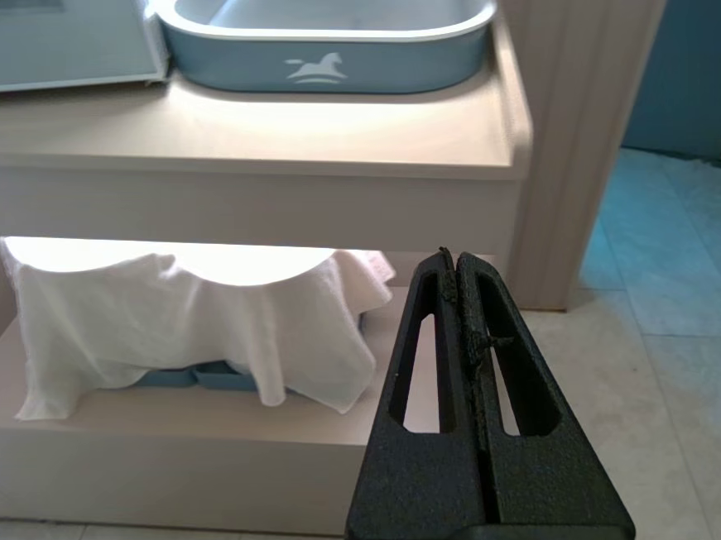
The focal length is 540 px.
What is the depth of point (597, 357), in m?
1.438
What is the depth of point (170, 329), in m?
0.772
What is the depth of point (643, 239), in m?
1.750
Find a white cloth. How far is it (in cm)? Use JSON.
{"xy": [133, 307], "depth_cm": 75.8}
